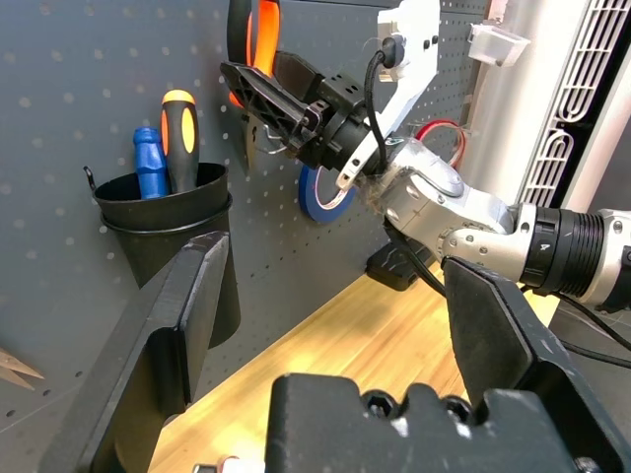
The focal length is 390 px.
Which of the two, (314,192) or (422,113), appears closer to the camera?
(314,192)

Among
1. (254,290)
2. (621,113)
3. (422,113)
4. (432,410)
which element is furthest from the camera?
(621,113)

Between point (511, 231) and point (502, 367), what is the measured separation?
0.23 metres

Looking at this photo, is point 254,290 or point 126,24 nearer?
point 126,24

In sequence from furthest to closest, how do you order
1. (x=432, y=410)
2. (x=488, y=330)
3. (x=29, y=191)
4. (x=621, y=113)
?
1. (x=621, y=113)
2. (x=29, y=191)
3. (x=488, y=330)
4. (x=432, y=410)

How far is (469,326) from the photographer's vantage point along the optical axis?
4.29 inches

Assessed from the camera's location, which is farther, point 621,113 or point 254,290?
point 621,113

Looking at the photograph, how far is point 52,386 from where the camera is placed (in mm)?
293

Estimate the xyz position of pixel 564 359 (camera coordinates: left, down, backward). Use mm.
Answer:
(-51, 24, -79)

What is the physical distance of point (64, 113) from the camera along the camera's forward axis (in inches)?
9.78

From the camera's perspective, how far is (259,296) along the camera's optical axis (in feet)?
1.46

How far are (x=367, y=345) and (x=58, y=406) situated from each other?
1.217 ft

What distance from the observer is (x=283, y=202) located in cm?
43.3

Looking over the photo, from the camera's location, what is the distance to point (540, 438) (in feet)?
0.20

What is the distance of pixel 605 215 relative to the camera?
0.933 ft

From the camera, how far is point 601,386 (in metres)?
1.14

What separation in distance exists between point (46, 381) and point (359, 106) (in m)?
0.32

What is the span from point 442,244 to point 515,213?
2.39 inches

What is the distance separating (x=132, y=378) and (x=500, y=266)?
0.28 metres

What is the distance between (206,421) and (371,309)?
286mm

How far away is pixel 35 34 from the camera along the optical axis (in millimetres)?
225

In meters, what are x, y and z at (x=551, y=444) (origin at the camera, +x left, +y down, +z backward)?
(-0.038, 0.033, -0.062)

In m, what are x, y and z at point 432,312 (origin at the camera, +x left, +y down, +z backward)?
(-0.183, 0.114, -0.601)
